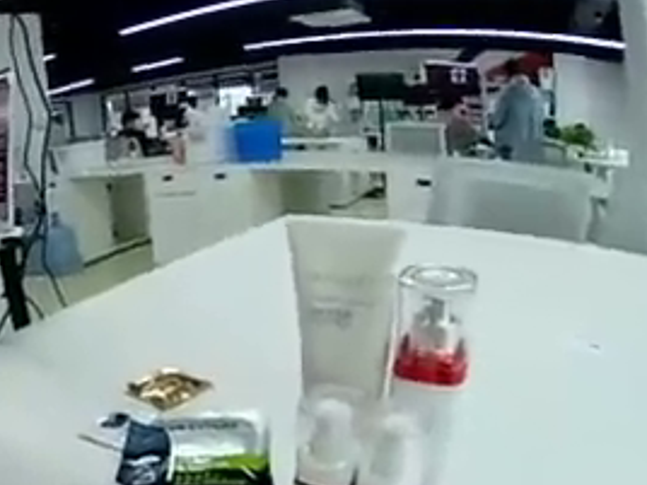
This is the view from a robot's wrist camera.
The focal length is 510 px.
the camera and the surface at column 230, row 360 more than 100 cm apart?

No

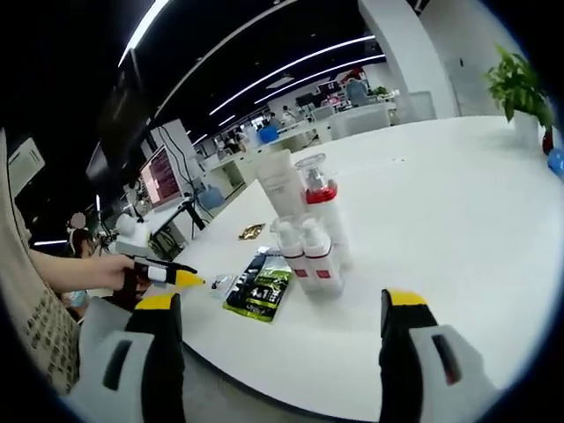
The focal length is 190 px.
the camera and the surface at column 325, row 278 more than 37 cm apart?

No

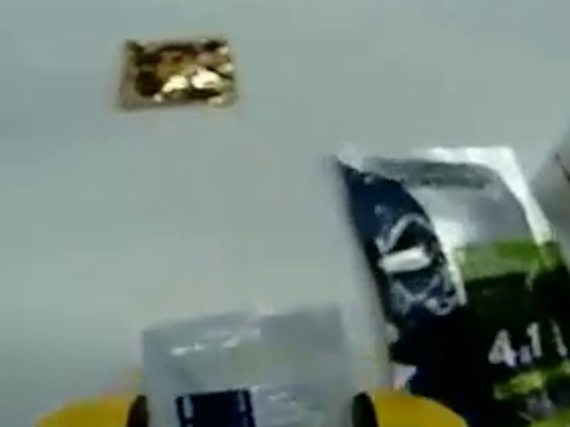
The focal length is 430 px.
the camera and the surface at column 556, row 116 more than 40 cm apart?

No

